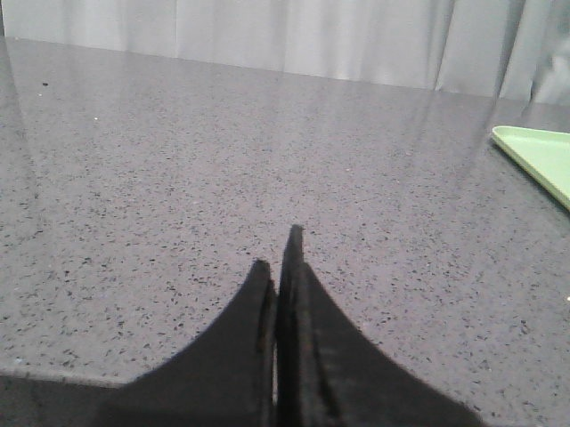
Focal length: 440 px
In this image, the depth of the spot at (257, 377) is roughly 62 millimeters.
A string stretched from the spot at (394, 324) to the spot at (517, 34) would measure 675 millimeters.
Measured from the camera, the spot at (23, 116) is 426 millimeters away.
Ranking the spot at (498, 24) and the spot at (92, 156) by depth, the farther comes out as the spot at (498, 24).
